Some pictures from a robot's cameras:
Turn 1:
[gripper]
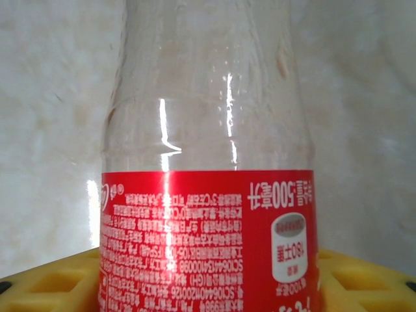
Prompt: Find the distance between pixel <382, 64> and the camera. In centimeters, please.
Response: About 23.7 cm.

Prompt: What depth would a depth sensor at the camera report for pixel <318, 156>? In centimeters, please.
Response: About 21.9 cm.

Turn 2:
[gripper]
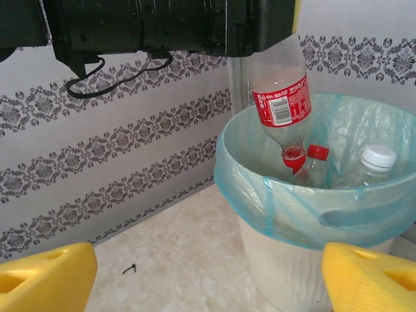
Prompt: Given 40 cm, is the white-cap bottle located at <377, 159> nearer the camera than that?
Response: Yes.

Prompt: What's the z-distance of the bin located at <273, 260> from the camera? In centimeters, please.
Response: About 35.8 cm.

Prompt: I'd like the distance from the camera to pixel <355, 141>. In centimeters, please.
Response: About 42.1 cm.

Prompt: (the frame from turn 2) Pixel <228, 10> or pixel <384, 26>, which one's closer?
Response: Pixel <228, 10>.

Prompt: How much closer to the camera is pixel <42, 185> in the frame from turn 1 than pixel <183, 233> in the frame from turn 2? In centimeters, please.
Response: 39.1 cm.

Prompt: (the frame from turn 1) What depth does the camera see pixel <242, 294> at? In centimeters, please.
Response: About 5.3 cm.

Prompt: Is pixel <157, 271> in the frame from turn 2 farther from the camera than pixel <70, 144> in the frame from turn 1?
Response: Yes.

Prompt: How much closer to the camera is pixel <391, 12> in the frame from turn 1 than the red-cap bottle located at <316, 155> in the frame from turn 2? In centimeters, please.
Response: 12.8 cm.

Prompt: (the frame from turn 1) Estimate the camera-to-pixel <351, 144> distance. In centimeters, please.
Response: About 22.0 cm.

